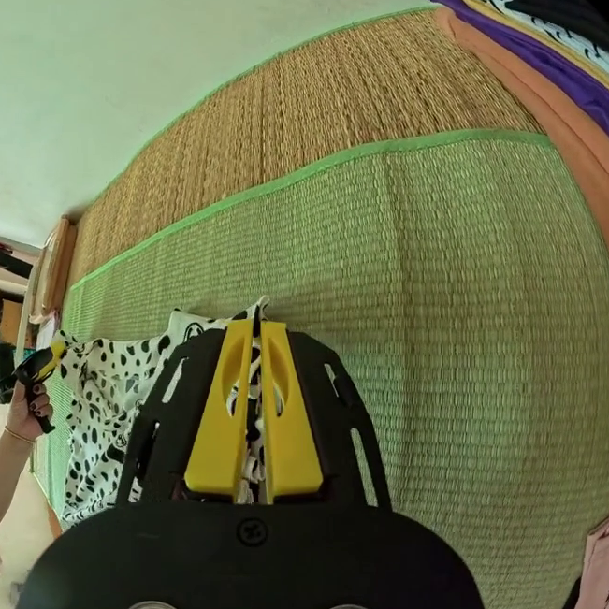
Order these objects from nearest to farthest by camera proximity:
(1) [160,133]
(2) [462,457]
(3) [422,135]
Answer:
(2) [462,457]
(3) [422,135]
(1) [160,133]

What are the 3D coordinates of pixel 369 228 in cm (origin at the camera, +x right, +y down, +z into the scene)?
(6.1, -6.9, 23.5)

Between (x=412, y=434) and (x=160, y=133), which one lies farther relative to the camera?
(x=160, y=133)

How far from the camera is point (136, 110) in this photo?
44.5 centimetres

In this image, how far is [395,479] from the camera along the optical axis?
17.3 cm

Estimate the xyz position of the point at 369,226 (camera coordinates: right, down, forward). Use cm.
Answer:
(6.1, -7.0, 23.5)

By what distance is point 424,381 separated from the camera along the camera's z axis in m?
0.188

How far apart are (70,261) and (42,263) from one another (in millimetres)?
427

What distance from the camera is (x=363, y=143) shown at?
10.37 inches

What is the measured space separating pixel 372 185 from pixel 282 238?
0.111m

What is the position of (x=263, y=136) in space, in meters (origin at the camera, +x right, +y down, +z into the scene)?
(-0.050, -0.250, 0.344)

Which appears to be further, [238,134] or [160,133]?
[160,133]

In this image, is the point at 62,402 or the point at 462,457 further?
the point at 62,402

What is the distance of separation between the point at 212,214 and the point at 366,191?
0.219m

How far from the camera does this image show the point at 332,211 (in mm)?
259

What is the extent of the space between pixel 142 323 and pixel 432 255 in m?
0.426

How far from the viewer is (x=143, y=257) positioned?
0.428 metres

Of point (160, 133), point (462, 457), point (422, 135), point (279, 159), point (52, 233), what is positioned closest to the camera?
point (462, 457)

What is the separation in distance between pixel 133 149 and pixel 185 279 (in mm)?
545

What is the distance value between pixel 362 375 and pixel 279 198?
220 millimetres

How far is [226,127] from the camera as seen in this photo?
390 millimetres

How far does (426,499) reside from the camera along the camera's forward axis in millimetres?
160

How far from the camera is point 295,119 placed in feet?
1.060
